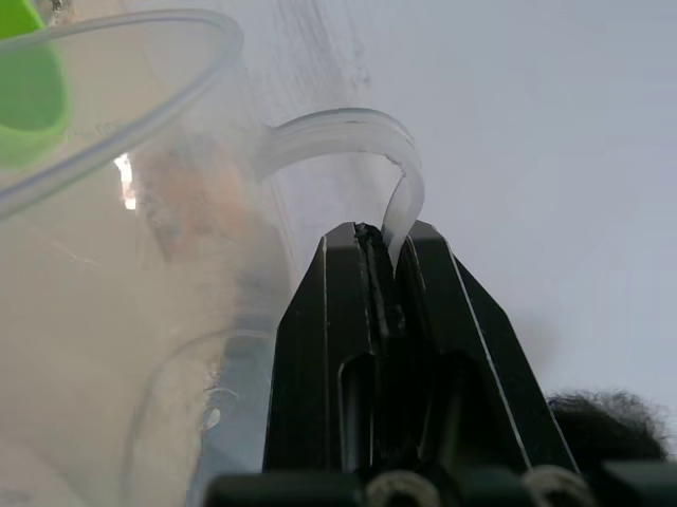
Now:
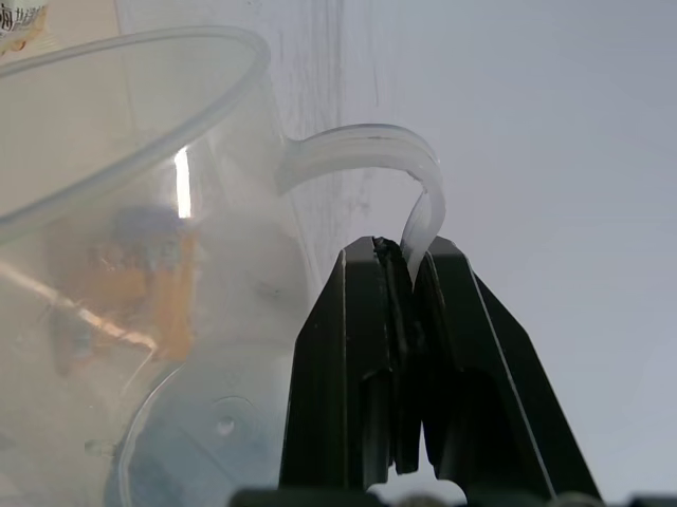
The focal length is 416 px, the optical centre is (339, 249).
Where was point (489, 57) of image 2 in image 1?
out of view
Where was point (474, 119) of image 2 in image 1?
out of view
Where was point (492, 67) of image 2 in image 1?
out of view
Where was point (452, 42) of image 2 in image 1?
out of view
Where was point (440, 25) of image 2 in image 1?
out of view
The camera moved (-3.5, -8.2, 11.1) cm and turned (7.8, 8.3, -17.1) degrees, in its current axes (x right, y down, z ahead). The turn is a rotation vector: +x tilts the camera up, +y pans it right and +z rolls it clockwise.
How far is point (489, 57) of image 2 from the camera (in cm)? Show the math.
Same point in image 1: out of view, so can't triangulate
Depth by eye ≈ 47.5 cm
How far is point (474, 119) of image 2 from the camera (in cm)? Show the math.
Same point in image 1: out of view, so can't triangulate
Depth by eye ≈ 51.0 cm
